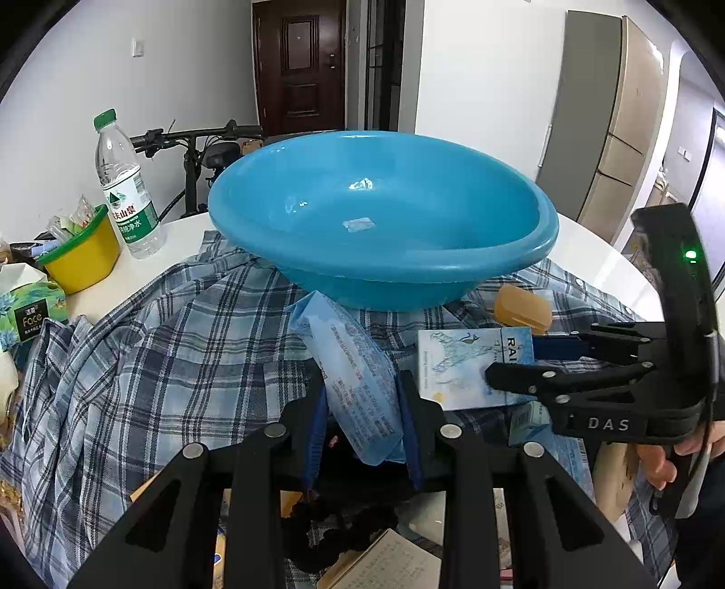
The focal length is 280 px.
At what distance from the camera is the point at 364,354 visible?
0.109 meters

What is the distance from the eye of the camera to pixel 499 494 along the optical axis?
4.21 inches

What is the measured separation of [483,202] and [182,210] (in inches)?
55.12

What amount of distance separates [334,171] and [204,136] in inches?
22.34

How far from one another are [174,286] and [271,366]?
139 mm

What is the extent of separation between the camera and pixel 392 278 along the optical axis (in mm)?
140

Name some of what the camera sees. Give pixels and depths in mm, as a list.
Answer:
- counter (598,253): 355 mm
- plaid shirt (150,362): 178 mm
- blue basin (385,217): 359 mm

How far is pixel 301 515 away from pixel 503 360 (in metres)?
0.162

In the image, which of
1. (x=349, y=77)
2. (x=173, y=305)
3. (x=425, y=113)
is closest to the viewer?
(x=173, y=305)

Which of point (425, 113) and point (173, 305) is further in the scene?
point (425, 113)

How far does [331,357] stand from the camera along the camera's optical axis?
109 mm

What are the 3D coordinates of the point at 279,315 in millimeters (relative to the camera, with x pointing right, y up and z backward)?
(-74, -9, -243)

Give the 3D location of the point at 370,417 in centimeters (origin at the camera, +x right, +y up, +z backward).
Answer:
(0.3, -4.2, -9.9)

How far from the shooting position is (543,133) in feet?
4.103

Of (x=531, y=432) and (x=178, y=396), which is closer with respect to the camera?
(x=531, y=432)

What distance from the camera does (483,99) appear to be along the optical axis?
43.82 inches

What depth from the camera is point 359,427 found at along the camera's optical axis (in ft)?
0.326

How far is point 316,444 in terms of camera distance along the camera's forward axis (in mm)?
81
